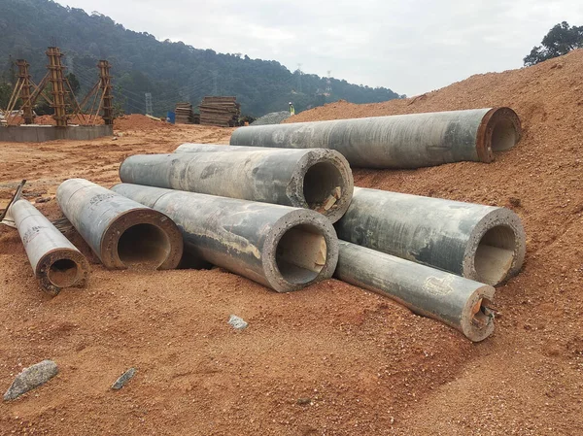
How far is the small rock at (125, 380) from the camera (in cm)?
332.0
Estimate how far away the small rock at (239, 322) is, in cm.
397.0
